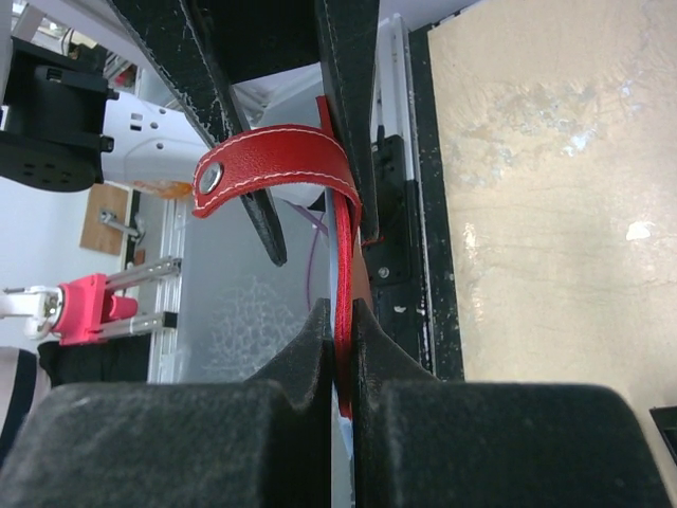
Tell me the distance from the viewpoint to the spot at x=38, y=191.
~229.8 centimeters
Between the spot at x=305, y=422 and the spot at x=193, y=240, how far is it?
~81.4 centimeters
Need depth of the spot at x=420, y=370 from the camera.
~8.0 centimeters
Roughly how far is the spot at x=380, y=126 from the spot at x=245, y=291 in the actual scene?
~33.3 centimeters
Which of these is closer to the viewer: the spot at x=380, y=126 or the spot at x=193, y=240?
the spot at x=380, y=126
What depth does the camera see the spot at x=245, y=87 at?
~71.9 centimeters
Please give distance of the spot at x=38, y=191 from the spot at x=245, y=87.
~221.3 centimeters
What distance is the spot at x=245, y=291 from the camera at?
~67.8 centimeters
